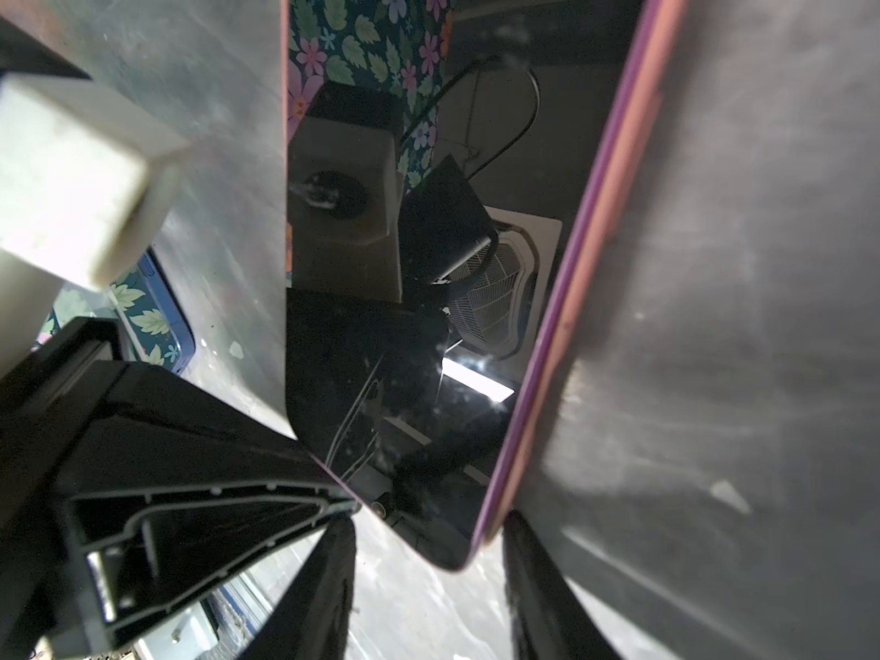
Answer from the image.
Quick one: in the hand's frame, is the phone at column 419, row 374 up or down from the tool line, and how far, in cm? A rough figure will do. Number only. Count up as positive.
4
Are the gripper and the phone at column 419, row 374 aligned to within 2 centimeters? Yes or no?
no
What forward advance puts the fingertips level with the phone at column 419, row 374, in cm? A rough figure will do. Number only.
1
